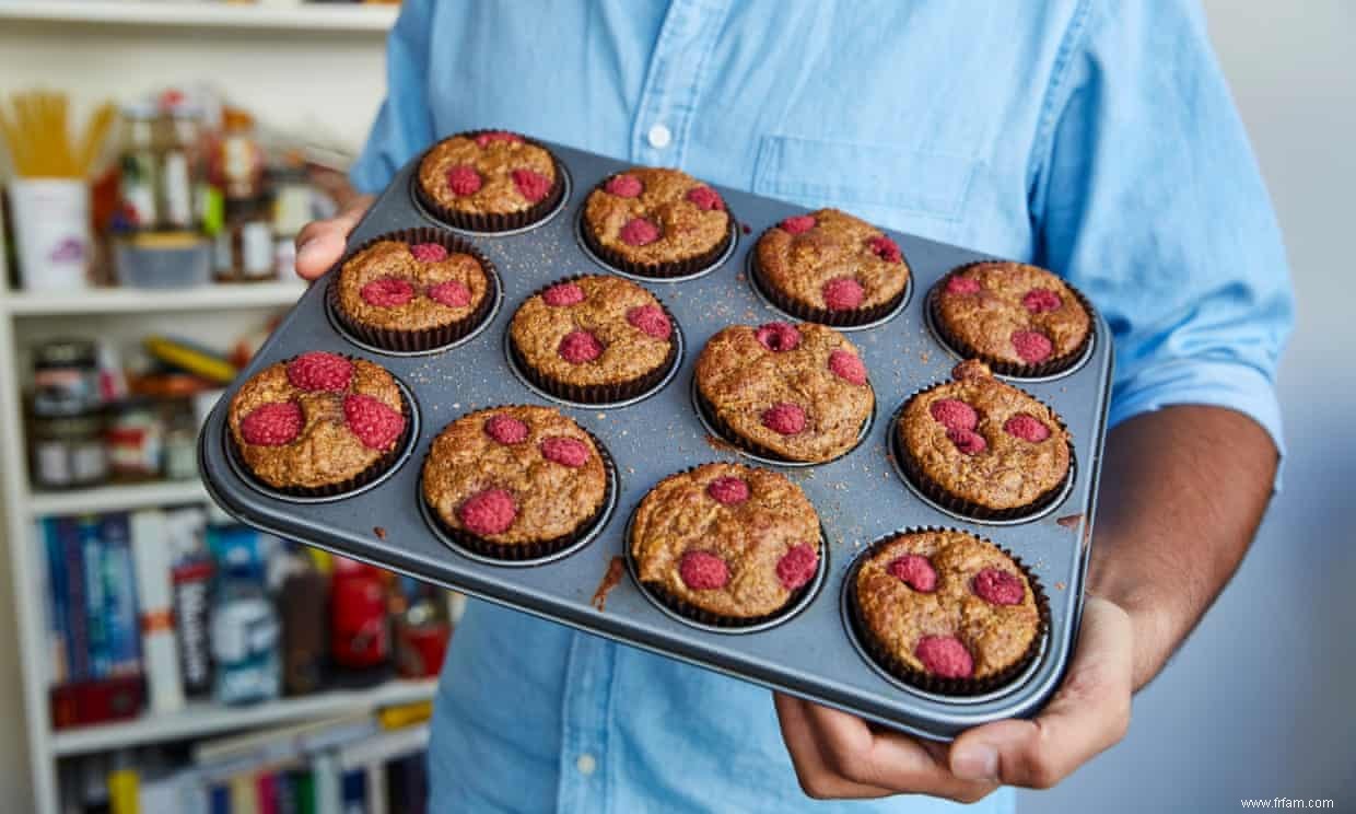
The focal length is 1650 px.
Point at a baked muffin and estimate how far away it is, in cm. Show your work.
Pixel: (947, 611)
Edge pixels: (849, 581), (1040, 639)
Size in pixels = √((1040 - 849)² + (639 - 581)²) = 200 px
Physical size ≈ 7.1 cm
Distance from the camera = focal length × physical size / size in pixels = 1650 × 7.1 / 200 = 58.6 cm
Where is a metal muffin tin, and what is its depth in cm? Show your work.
Pixel: (688, 444)
Edge pixels: (241, 376), (1080, 553)
Size in pixels = √((1080 - 241)² + (553 - 376)²) = 857 px
Physical size ≈ 32.5 cm
Distance from the camera = focal length × physical size / size in pixels = 1650 × 32.5 / 857 = 62.6 cm
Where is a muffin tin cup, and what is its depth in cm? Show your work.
Pixel: (922, 676)
Edge pixels: (846, 608), (1039, 654)
Size in pixels = √((1039 - 846)² + (654 - 608)²) = 198 px
Physical size ≈ 6.9 cm
Distance from the camera = focal length × physical size / size in pixels = 1650 × 6.9 / 198 = 57.5 cm
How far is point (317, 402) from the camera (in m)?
0.63
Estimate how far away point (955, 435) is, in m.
0.63
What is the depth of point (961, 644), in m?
0.58
